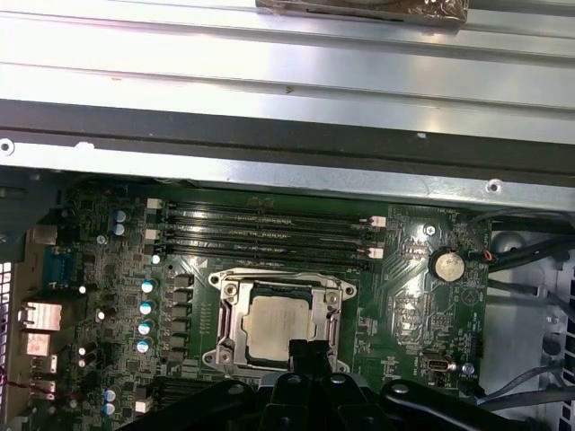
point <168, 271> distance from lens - 0.249 metres
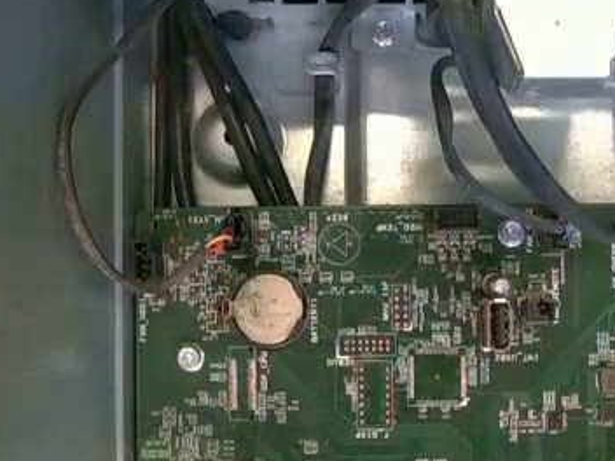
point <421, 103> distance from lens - 0.222 metres
